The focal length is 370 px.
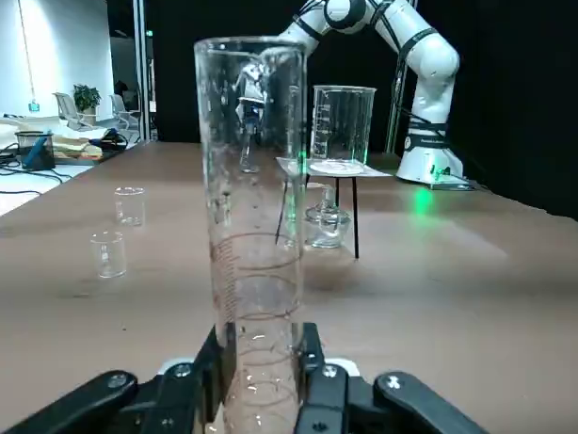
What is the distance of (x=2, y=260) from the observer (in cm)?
47.8

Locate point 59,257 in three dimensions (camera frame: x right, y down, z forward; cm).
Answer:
(-31.6, 5.6, 49.7)

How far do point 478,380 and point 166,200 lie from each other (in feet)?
2.165

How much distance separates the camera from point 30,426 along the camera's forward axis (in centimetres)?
8.3

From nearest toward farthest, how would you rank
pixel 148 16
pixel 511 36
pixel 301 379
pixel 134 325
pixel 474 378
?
pixel 301 379
pixel 474 378
pixel 134 325
pixel 511 36
pixel 148 16

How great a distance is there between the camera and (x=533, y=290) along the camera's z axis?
0.499 metres

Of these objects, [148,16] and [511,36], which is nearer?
[511,36]

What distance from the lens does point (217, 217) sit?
117mm

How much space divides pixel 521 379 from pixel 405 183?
33.93 inches

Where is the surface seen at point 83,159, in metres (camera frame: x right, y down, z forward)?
(-0.631, -0.176, 1.110)

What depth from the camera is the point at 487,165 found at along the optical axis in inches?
45.24

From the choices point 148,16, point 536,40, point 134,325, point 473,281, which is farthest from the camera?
point 148,16

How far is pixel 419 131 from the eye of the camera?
3.661ft

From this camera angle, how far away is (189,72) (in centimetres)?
158.4

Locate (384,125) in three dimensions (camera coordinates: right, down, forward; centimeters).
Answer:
(45.2, -43.2, 173.8)

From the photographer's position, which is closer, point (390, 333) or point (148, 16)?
point (390, 333)

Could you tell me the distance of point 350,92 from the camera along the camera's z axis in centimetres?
50.8

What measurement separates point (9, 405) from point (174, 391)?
259 mm

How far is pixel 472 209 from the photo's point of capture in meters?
0.890

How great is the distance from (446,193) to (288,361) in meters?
1.011

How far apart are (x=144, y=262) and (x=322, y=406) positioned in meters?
0.466

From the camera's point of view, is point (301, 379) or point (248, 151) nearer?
point (248, 151)

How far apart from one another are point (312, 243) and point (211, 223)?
493 mm
